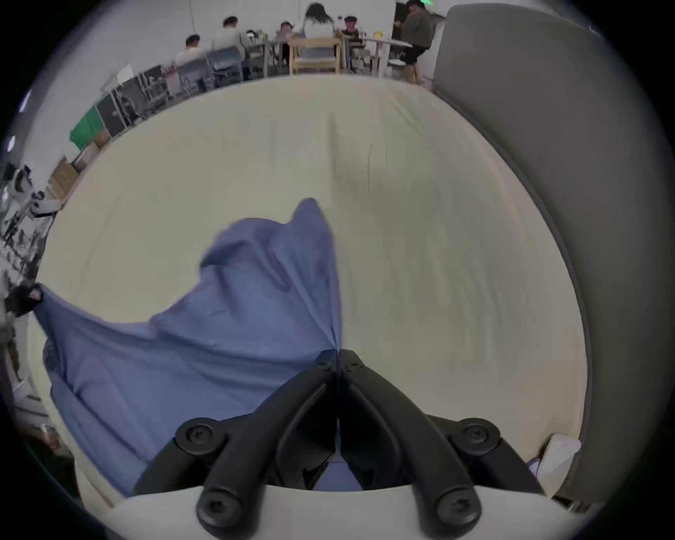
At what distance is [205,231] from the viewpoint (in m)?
0.236

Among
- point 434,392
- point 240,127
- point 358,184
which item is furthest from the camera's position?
point 240,127

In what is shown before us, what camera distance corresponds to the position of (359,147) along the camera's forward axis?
323mm

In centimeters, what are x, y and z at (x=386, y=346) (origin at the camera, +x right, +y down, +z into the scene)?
(5.0, 7.6, 18.9)

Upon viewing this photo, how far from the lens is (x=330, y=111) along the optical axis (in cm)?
41.1

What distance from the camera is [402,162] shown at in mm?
306

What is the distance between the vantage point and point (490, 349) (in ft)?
0.596

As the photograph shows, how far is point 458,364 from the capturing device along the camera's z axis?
0.177m

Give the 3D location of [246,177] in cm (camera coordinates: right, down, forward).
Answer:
(-14.7, -15.2, 28.2)

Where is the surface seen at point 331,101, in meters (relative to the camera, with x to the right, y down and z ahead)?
(-0.016, -0.503, 0.457)

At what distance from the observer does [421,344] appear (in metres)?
0.186

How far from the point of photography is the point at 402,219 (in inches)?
9.79

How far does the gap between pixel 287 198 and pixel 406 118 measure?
0.425m

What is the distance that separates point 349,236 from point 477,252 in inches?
7.10

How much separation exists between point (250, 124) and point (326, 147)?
260mm

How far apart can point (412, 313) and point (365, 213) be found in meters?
0.137

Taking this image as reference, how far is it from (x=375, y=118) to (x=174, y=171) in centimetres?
49.0

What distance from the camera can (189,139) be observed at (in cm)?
39.3

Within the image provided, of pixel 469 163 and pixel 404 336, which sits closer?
pixel 404 336

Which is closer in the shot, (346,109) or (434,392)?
(434,392)

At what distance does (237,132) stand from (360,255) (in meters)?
0.441

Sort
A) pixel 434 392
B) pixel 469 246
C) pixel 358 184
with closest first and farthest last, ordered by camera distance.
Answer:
pixel 434 392, pixel 469 246, pixel 358 184

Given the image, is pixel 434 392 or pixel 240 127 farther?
pixel 240 127
